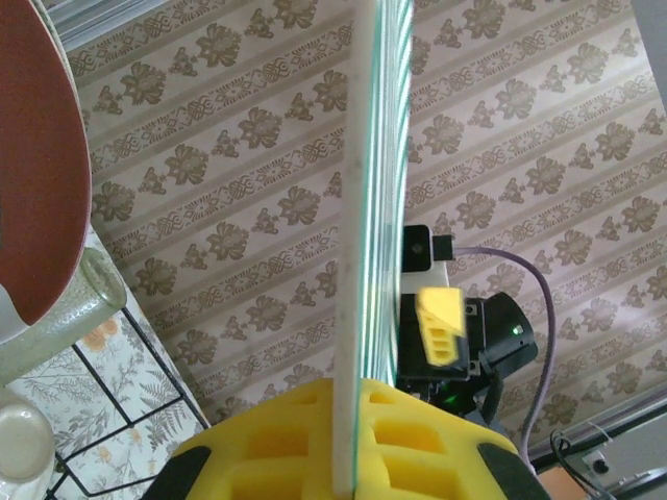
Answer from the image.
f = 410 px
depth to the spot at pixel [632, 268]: 73 cm.
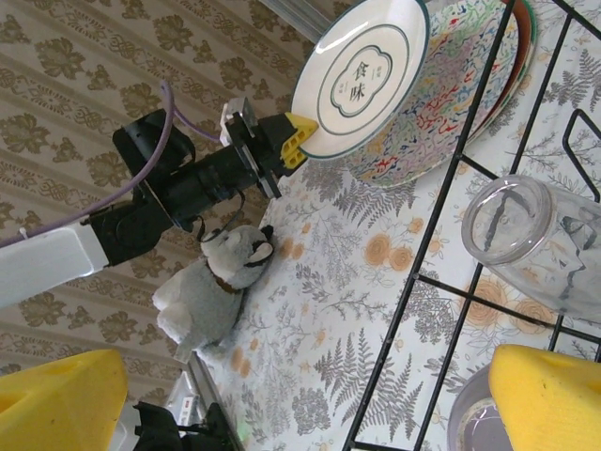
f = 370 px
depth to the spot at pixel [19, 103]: 60 cm.
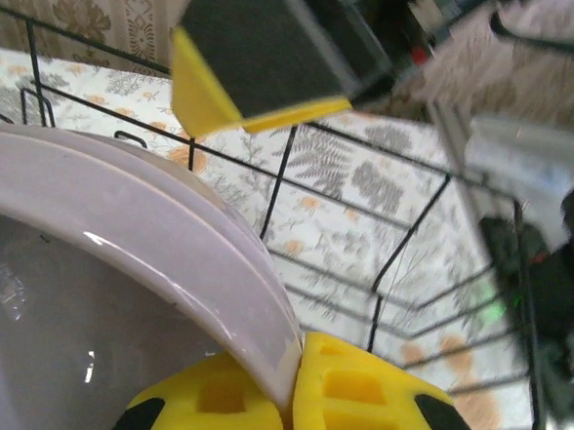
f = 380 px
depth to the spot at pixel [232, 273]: 7 cm.
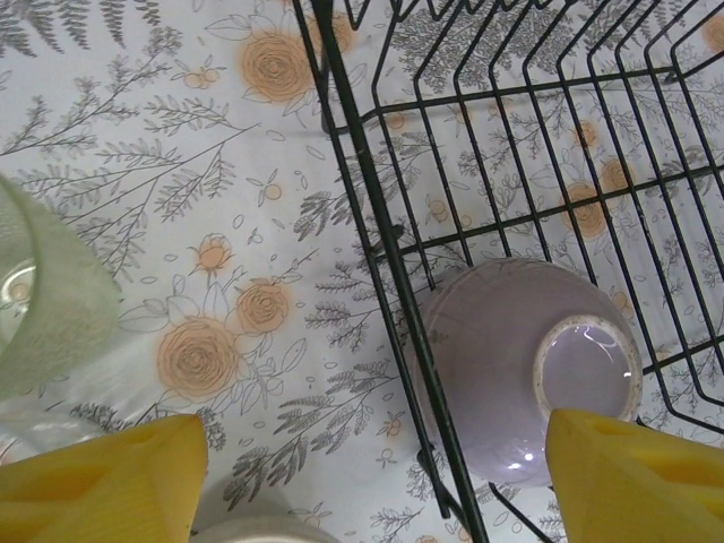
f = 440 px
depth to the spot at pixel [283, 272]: 24 cm.
